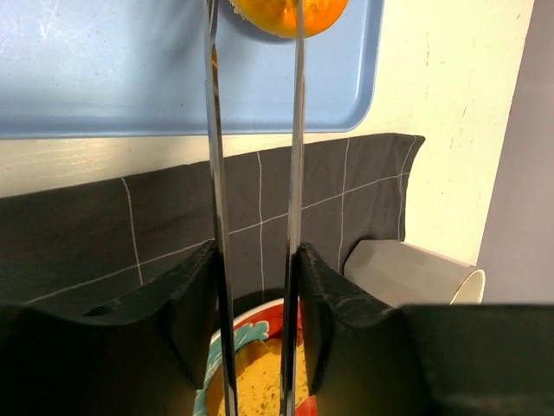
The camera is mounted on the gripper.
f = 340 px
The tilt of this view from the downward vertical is 43 degrees.
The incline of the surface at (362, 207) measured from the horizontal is 1 degree.
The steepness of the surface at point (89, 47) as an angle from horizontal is 0 degrees.
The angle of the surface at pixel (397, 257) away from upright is 3 degrees.
